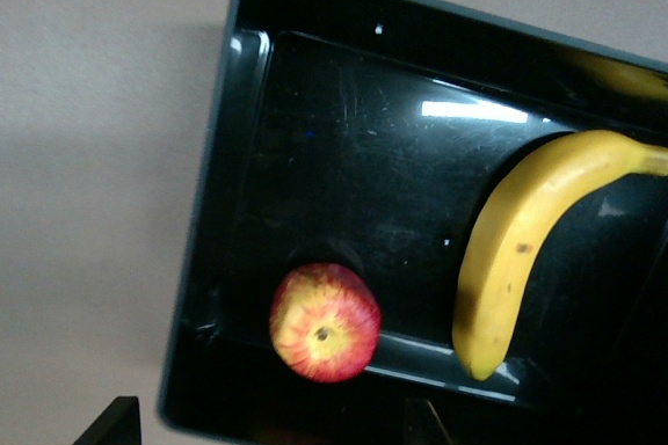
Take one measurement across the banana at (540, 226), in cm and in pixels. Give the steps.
Actual span ≈ 15.7 cm
Edges: (452, 327), (622, 135)
Apparent span = √((622 − 452)² + (327 − 135)²) = 256 px
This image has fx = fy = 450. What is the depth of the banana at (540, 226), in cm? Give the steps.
Depth = focal length × actual span ÷ apparent span = 450 × 15.7 ÷ 256 = 27.6 cm
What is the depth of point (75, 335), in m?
0.35
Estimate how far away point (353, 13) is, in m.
0.22
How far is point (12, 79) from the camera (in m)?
0.30
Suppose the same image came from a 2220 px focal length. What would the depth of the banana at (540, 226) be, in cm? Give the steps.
Depth = focal length × actual span ÷ apparent span = 2220 × 15.7 ÷ 256 = 136.1 cm
